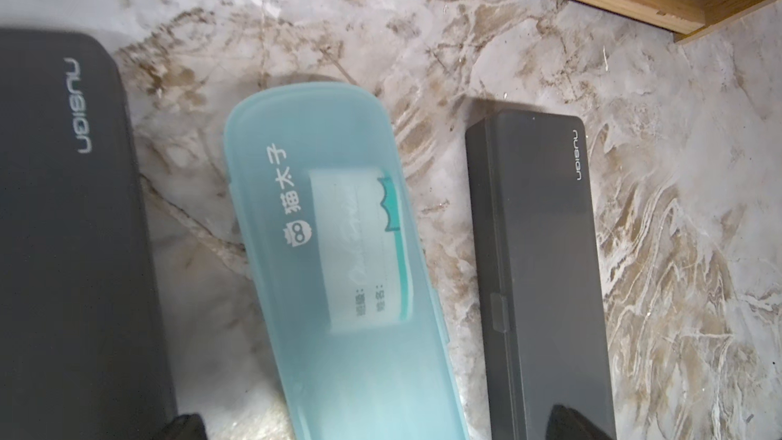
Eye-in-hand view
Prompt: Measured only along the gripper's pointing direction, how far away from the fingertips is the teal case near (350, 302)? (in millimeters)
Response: About 55 millimeters

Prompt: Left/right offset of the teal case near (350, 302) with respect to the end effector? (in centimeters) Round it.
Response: 1 centimeter left

